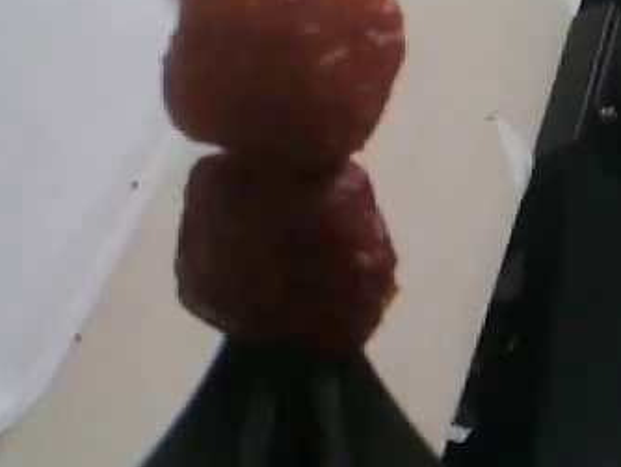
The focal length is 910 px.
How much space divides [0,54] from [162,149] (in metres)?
0.063

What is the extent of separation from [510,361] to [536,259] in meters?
0.054

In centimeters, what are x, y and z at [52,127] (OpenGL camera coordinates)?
(-8.2, 3.4, -28.9)

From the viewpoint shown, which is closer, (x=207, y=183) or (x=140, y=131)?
(x=207, y=183)

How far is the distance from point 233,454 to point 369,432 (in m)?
0.014

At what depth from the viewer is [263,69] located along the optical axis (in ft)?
0.303

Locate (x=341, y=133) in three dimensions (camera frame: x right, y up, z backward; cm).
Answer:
(0.3, 1.1, -9.6)

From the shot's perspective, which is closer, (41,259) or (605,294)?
(41,259)

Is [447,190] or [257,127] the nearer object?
[257,127]

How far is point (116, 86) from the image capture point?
307 mm

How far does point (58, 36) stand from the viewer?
29.5cm

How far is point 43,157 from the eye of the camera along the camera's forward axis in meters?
0.286

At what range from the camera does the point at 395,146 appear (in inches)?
16.08

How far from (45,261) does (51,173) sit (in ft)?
0.091

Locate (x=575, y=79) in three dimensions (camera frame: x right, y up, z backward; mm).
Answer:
(145, 85, -501)

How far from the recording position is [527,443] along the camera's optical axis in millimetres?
452

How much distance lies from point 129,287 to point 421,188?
0.163m

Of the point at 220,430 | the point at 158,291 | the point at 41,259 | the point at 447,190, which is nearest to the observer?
the point at 220,430

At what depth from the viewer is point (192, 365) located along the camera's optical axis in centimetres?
31.7

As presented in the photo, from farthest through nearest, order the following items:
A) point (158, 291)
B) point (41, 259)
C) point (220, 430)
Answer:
point (158, 291), point (41, 259), point (220, 430)

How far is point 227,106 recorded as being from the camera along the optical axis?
0.095 meters

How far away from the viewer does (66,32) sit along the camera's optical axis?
0.973ft

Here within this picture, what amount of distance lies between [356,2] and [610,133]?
17.11 inches
